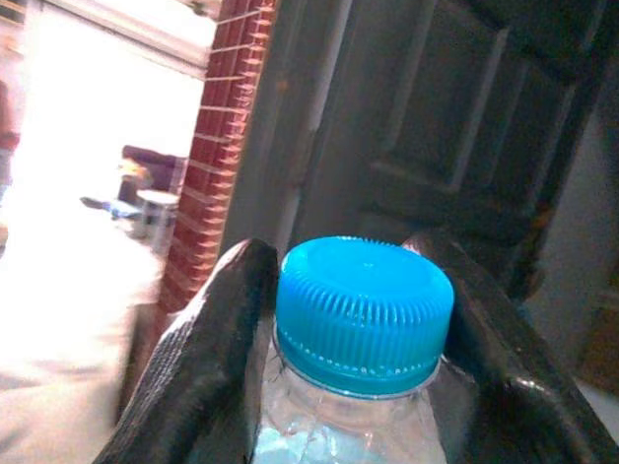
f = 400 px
> Say whether the cap @ [364, 310] sits closer to the lens than pixel [285, 121] does. Answer in JSON.
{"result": true}
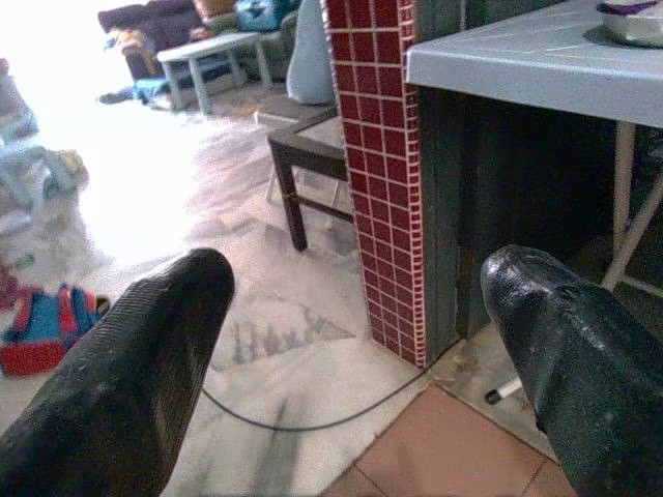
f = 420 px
> Say whether the dark stool @ [310, 165] sits closer to the lens than pixel [466, 266] does. Answer in JSON.
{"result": false}
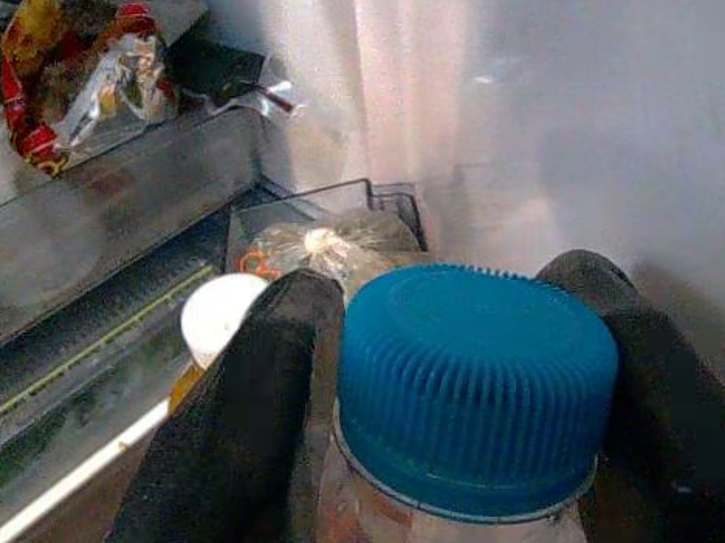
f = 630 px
> Say whether pixel [141, 109] sits closer to the lens than pixel [420, 172] does. Answer in JSON.
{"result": false}
